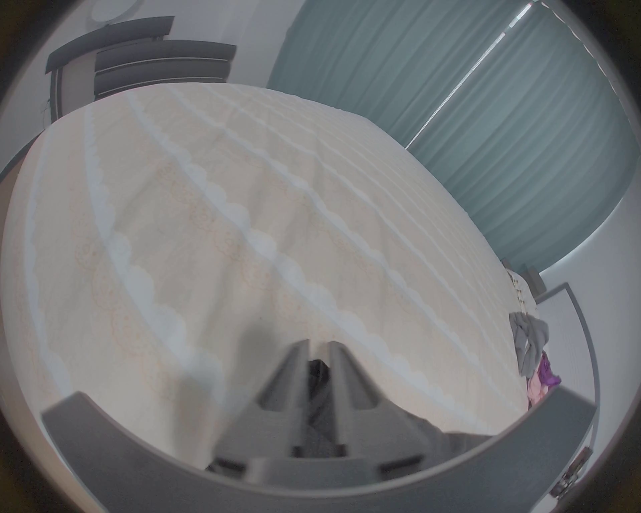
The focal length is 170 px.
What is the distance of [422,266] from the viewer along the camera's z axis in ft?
0.680

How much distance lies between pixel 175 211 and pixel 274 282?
8.6cm

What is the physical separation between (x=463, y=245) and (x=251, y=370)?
1.752ft

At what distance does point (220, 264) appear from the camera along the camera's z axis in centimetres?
9.6

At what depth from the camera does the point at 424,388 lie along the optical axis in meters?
0.113

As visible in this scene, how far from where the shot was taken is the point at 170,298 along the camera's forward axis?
0.072 m

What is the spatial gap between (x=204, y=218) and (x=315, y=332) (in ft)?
0.352

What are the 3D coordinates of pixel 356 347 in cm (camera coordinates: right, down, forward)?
(2.5, 6.3, 10.9)

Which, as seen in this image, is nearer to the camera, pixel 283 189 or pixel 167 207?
pixel 167 207

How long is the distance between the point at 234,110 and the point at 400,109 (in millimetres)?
1440

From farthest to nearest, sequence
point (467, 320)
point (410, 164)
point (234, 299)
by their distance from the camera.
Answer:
point (410, 164), point (467, 320), point (234, 299)

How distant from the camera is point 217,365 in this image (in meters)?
0.069

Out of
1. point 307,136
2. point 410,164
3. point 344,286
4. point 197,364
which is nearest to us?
point 197,364

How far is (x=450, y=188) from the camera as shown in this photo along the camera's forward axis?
3.679ft

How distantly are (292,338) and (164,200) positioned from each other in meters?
0.130

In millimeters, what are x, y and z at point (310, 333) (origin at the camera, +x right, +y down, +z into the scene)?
(-6, 48, 101)

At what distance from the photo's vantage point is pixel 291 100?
1.256ft

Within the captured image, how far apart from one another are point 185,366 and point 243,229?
91 millimetres

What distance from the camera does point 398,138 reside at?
1153mm

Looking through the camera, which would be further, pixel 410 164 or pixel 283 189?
pixel 410 164

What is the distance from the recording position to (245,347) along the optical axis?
0.080 meters

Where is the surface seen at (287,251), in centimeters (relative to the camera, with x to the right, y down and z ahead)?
(-2.4, -0.4, 12.4)

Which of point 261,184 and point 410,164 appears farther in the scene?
point 410,164
